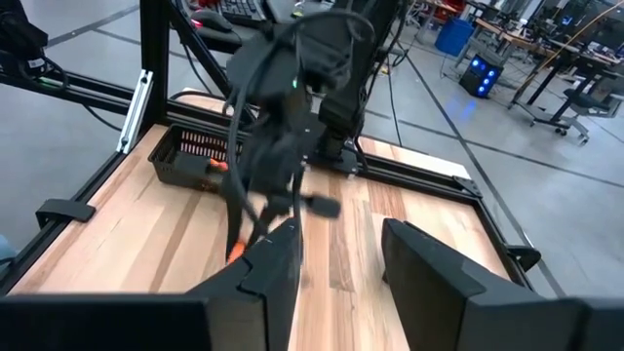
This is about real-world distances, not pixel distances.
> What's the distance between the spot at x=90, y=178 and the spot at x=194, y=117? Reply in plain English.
About 0.24 metres apart.
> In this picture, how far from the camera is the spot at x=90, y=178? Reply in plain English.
I'd say 0.48 metres.
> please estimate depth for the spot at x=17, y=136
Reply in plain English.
I'd say 1.59 metres.
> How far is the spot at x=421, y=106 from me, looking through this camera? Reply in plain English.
About 3.74 metres from the camera.
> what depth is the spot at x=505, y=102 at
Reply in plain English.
Roughly 4.81 metres.
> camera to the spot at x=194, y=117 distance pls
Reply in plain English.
It's 0.66 metres away.
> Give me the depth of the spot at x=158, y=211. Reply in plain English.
0.47 metres, roughly.
